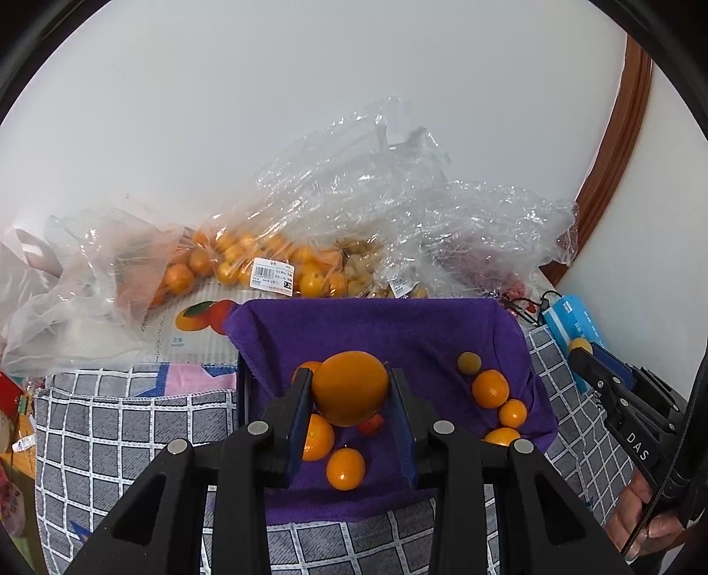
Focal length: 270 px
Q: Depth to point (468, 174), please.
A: 36.6 cm
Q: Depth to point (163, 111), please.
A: 20.4 cm
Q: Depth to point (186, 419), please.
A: 20.6 cm
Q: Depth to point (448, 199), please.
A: 27.9 cm
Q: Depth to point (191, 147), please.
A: 25.5 cm
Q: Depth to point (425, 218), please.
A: 29.9 cm
